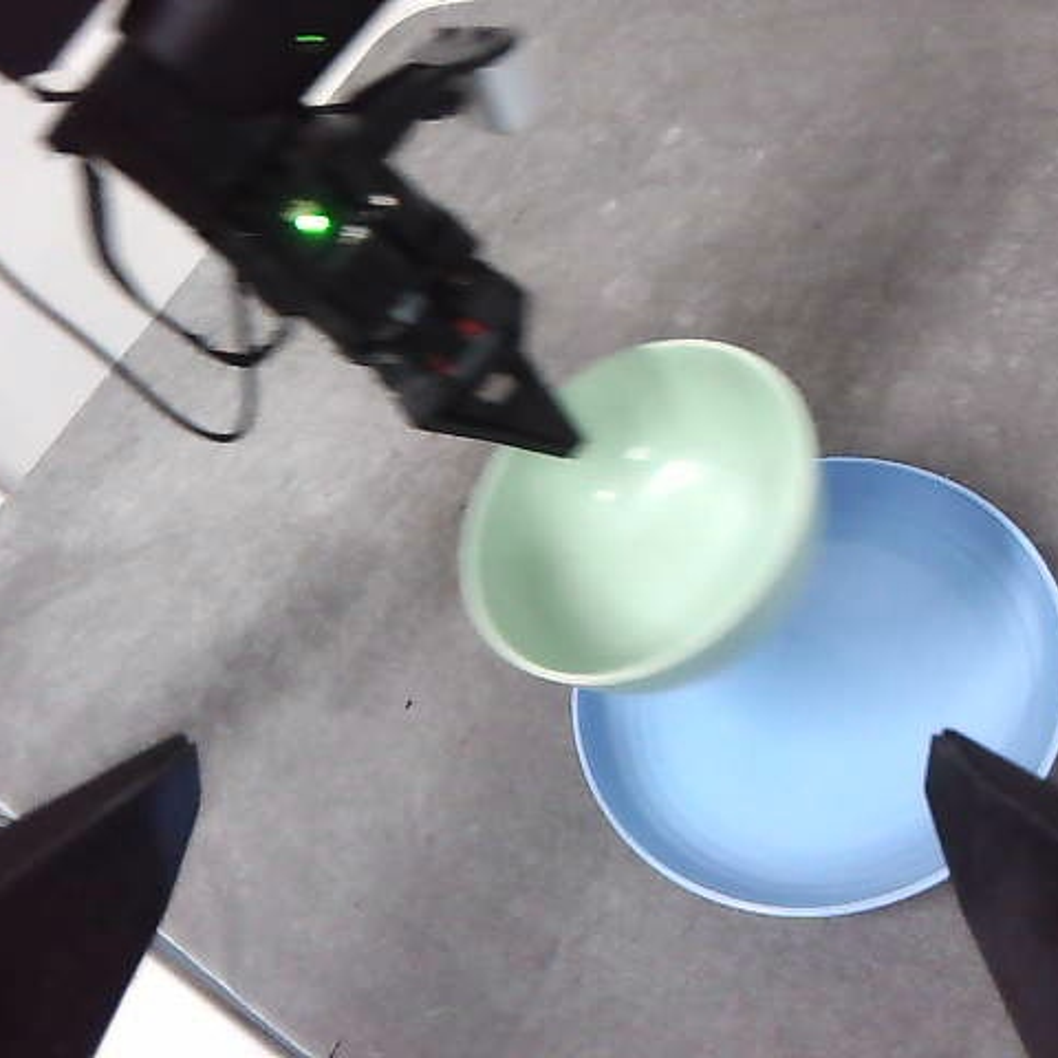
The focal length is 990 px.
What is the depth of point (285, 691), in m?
0.543
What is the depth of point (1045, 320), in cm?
46.7
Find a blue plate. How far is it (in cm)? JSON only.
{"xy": [856, 728], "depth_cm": 39.5}
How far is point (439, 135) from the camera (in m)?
0.810
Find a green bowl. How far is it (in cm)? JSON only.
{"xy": [646, 510], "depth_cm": 41.6}
